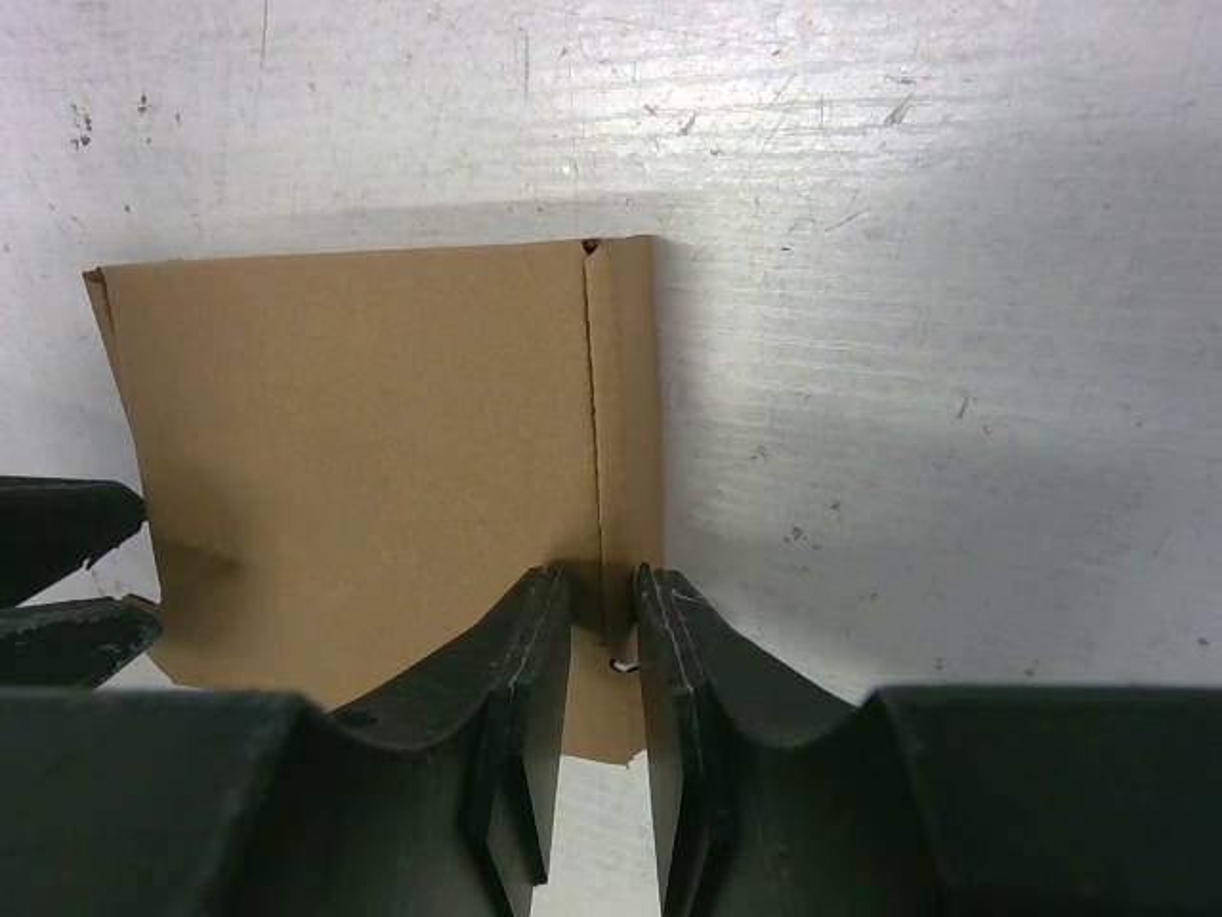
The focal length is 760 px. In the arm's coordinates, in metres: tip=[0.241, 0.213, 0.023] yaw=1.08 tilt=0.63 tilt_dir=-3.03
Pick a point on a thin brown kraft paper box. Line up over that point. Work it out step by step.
Thin brown kraft paper box: pixel (375, 434)
Spot straight below the gripper: (592, 550)
Error right in the picture ≈ -0.046 m
Error up in the picture ≈ 0.020 m
Picture right, in the arm's axes = (cos(yaw), sin(yaw)) = (cos(1.08), sin(1.08)) = (0.471, 0.882)
Picture up, in the arm's axes = (-sin(yaw), cos(yaw)) = (-0.882, 0.471)
Move = error right × picture right + error up × picture up = -0.046 × (0.471, 0.882) + 0.020 × (-0.882, 0.471) = (-0.039, -0.031) m
Target = tip + move = (0.241, 0.213) + (-0.039, -0.031) = (0.202, 0.182) m
Length of the move = √((-0.039)² + (-0.031)²) = 0.050 m
Lined up before the move (within 0.02 m)? 0.050 ≥ 0.02, so no
